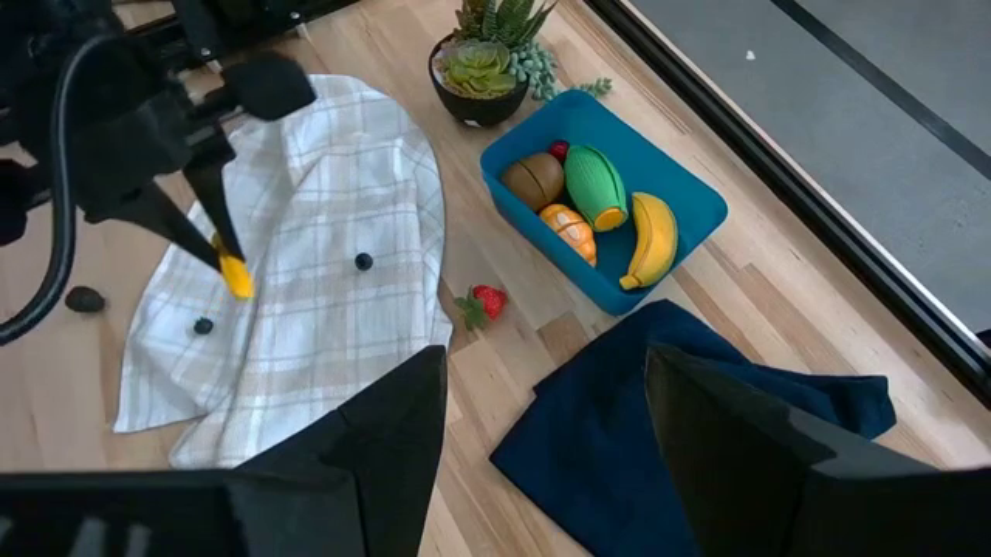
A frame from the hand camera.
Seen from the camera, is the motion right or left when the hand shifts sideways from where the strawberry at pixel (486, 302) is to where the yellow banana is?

right

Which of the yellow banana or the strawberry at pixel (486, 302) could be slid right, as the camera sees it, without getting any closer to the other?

the yellow banana

